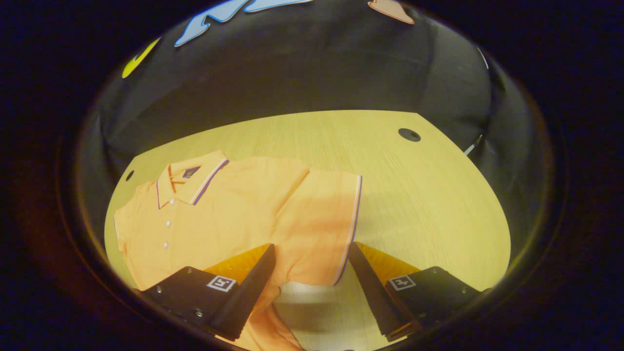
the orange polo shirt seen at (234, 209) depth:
17.4 cm.
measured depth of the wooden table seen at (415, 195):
17.4 cm.
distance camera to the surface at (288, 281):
11.5 cm.
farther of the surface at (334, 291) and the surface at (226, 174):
The surface at (226, 174).
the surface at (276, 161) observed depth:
23.8 cm.
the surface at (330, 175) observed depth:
20.9 cm.
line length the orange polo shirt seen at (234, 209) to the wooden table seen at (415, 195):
23.4 cm.
